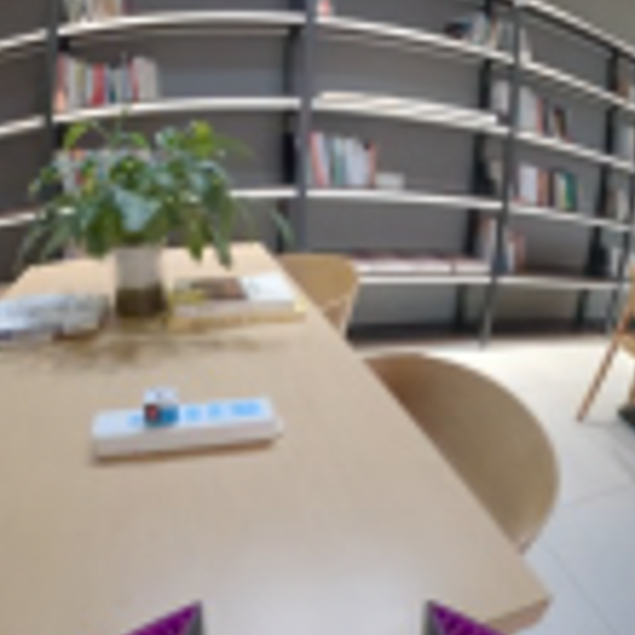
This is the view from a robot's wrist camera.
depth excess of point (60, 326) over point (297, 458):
0.27m
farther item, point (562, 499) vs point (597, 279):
point (597, 279)
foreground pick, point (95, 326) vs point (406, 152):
point (95, 326)
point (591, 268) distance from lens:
3.08m
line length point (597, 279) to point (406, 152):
1.43m
